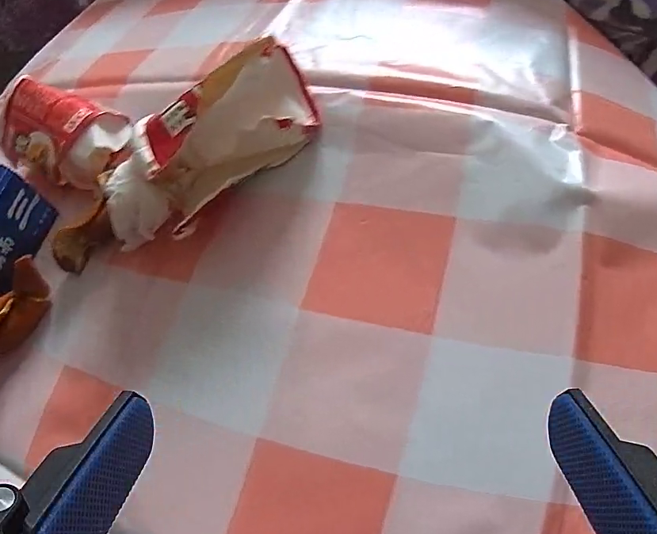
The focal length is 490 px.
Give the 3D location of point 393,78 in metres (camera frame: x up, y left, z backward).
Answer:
(0.103, -0.035, -0.252)

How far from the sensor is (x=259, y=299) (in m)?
0.21

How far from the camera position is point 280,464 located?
17.6 cm

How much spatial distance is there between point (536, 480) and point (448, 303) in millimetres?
79

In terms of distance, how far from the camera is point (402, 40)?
0.895 feet

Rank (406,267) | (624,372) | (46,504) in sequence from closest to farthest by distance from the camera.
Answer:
(46,504) < (624,372) < (406,267)

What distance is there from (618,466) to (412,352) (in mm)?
116

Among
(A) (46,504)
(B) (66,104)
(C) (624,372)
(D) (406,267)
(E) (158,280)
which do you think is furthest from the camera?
(B) (66,104)

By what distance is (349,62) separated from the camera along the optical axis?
265 mm

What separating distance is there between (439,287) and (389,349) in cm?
3.3

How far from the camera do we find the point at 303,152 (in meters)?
0.24

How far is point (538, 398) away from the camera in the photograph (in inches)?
6.58

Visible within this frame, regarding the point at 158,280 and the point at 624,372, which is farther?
the point at 158,280

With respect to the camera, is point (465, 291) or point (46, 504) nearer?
point (46, 504)

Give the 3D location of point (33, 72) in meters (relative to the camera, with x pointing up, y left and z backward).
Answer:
(0.174, 0.270, -0.360)

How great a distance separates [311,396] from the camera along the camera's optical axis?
18.7cm

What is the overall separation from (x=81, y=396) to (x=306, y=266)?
0.12 meters

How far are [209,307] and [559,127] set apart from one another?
0.19 metres

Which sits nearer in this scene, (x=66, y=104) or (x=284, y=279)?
(x=284, y=279)

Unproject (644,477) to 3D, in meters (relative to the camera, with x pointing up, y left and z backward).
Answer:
(-0.038, -0.056, -0.068)

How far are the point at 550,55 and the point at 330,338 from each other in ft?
0.71

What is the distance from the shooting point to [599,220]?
0.621ft

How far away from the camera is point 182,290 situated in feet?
0.73
